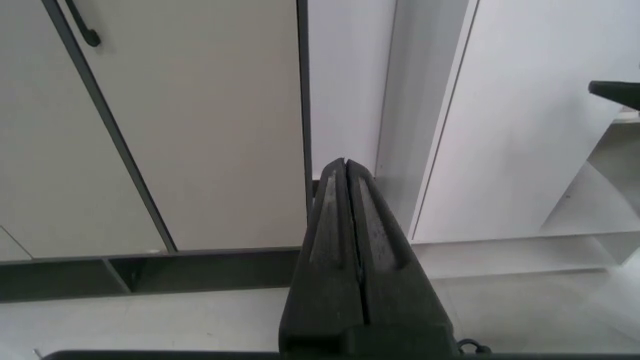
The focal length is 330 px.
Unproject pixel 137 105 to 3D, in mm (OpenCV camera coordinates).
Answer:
(-174, -76, 313)

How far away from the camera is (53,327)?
0.509 meters

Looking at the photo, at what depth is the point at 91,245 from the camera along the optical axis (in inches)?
17.53

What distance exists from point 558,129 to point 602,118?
0.145ft

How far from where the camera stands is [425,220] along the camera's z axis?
453mm

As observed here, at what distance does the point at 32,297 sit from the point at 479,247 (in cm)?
77.0

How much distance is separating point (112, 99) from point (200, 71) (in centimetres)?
9.3

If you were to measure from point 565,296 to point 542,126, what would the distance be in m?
0.368

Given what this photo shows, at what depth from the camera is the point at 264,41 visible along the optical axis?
27.7 centimetres

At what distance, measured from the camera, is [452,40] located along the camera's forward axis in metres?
0.301

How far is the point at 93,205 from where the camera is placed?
399 mm

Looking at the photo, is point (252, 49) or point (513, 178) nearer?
point (252, 49)

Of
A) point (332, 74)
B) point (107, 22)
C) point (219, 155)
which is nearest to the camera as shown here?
point (107, 22)

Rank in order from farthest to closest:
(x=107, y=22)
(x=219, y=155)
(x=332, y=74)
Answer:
(x=332, y=74) → (x=219, y=155) → (x=107, y=22)

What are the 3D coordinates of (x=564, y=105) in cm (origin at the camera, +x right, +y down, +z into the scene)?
(25.7, -8.3, 33.9)

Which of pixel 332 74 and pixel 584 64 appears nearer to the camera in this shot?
pixel 584 64

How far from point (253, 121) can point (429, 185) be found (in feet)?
0.744

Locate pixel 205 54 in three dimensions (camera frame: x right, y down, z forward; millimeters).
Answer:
(-98, -113, 282)

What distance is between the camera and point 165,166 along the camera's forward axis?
36.6 centimetres

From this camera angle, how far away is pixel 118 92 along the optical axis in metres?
0.304

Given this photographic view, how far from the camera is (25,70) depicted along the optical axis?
0.953 ft

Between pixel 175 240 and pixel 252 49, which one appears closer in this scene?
pixel 252 49

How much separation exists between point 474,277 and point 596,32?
421 millimetres
